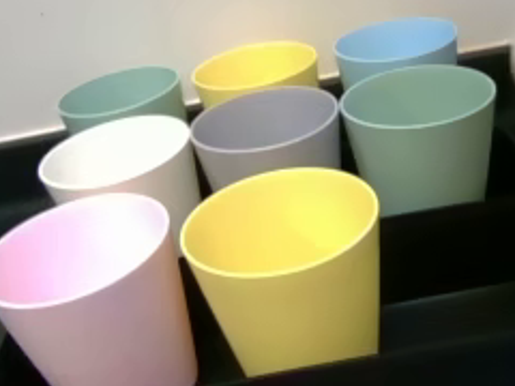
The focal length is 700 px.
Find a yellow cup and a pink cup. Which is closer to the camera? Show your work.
Yellow cup: at (280, 234), depth ~ 29.1 cm
Pink cup: at (119, 312), depth ~ 25.1 cm
Compare the depths: 25.1 < 29.1
Closer to the camera: pink cup
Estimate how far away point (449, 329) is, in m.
0.320
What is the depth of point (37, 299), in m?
0.277
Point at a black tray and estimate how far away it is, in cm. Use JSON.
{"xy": [505, 277], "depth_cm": 33.3}
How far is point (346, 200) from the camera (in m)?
0.272
